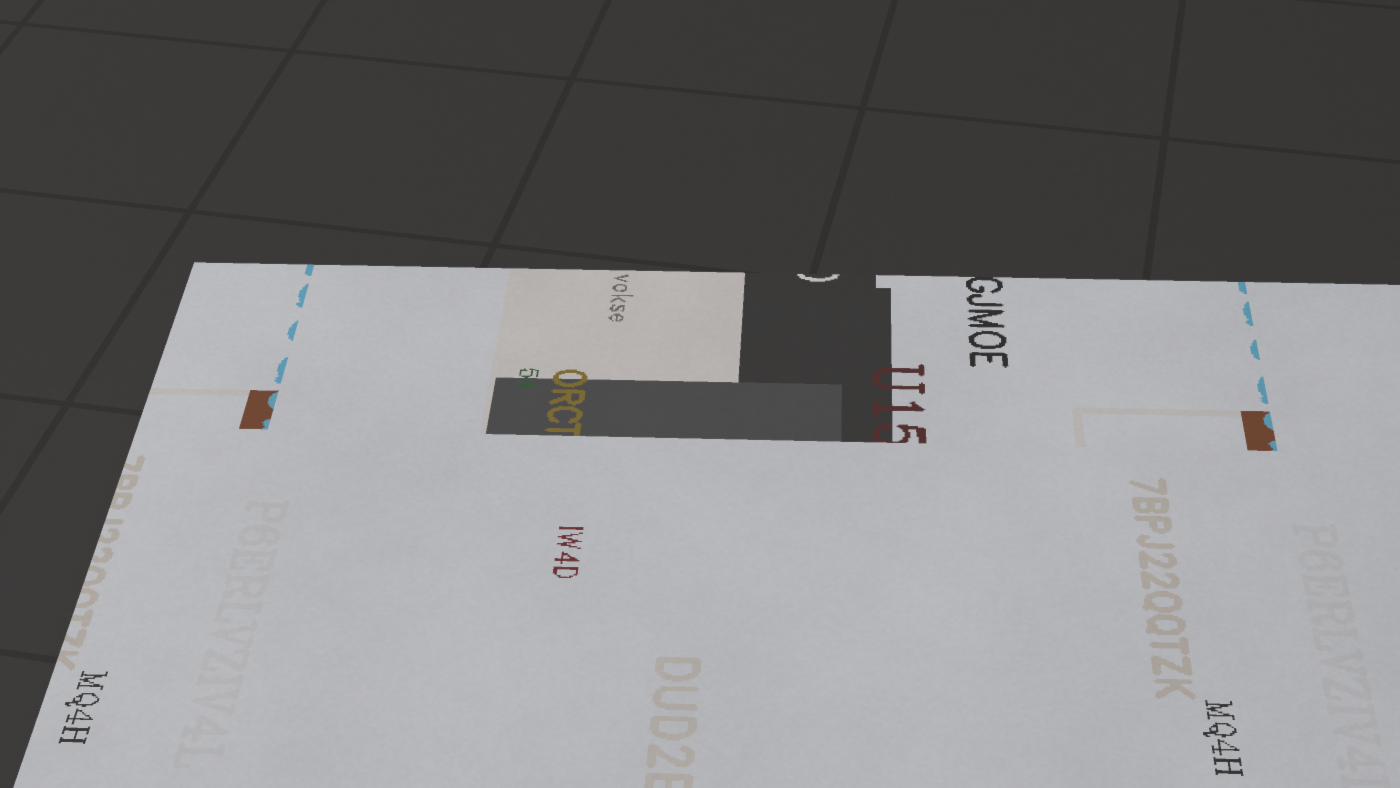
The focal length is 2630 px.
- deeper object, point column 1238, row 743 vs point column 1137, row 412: point column 1137, row 412
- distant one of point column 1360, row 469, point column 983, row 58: point column 983, row 58
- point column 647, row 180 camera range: 44.2 centimeters
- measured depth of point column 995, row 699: 32.6 centimeters
